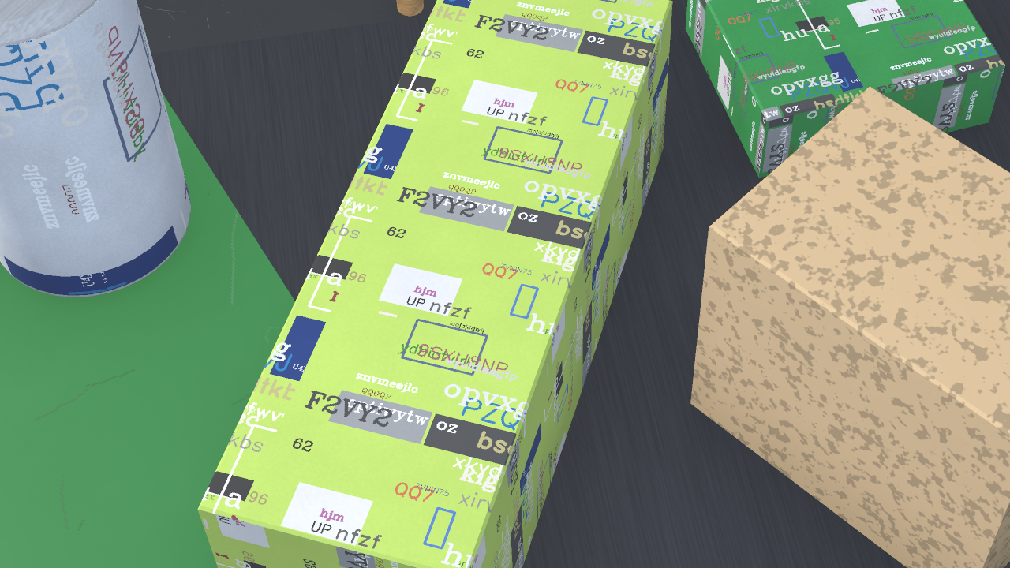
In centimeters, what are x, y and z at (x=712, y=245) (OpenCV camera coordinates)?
(5.6, -1.0, 46.3)

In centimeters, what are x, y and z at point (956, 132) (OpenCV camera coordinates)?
(15.5, -5.2, 59.2)

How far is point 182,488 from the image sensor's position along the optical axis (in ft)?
1.690

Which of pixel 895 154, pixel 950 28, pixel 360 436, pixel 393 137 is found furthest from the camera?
pixel 950 28

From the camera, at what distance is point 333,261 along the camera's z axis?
47.6 cm

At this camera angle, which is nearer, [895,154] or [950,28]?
[895,154]

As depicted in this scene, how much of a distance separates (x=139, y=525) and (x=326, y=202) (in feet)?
0.432

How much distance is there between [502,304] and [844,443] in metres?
0.103

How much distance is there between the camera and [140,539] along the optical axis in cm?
50.5

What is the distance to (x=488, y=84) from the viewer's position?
51.4 centimetres

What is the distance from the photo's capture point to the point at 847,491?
1.608ft

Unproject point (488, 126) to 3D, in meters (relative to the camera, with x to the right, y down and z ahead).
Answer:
(-0.005, -0.046, 0.504)

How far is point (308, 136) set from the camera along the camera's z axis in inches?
23.60

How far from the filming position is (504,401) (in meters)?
0.446

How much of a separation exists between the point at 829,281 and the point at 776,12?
0.169 metres

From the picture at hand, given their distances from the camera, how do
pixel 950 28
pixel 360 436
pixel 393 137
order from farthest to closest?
pixel 950 28 → pixel 393 137 → pixel 360 436

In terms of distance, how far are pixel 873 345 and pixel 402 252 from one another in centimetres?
13.1

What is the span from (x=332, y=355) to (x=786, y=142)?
7.52 inches

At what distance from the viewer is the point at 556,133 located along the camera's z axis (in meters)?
0.502

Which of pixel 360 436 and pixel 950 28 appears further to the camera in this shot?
pixel 950 28

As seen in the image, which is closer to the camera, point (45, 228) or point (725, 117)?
point (45, 228)

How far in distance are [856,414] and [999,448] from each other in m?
0.048

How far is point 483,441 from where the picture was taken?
1.441 feet
